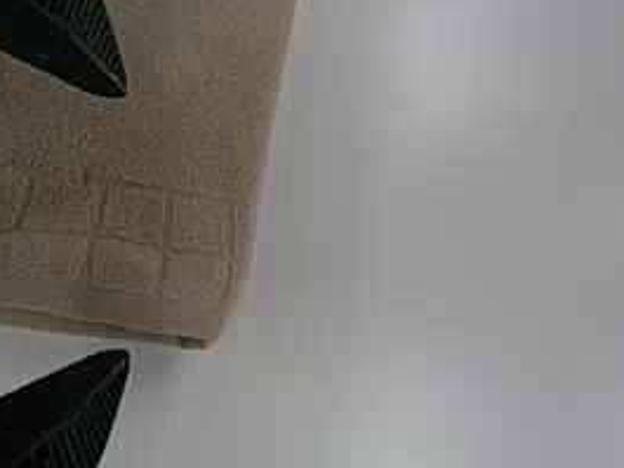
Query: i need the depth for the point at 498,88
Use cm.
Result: 37.8 centimetres.
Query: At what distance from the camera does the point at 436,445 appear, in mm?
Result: About 312 millimetres from the camera.
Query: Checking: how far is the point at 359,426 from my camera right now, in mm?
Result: That's 289 millimetres.
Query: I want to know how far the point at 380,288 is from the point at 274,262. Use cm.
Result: It comes to 7.0 centimetres.
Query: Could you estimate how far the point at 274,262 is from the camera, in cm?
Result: The depth is 27.7 centimetres.
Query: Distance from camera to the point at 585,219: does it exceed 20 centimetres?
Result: yes
